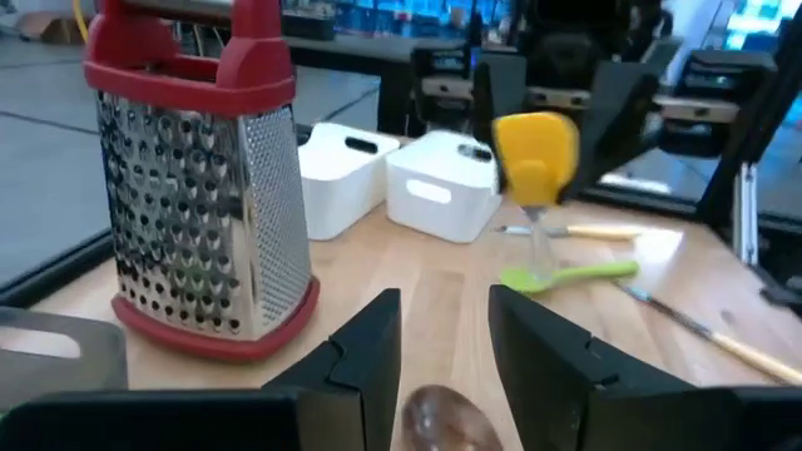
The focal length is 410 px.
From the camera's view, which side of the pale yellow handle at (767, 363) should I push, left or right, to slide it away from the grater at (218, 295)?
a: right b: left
b
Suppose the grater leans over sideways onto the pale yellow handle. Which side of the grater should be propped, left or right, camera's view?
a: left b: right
b
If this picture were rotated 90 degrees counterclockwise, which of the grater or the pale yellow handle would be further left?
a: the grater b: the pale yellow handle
a
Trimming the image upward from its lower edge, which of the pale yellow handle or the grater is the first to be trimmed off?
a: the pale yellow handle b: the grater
a
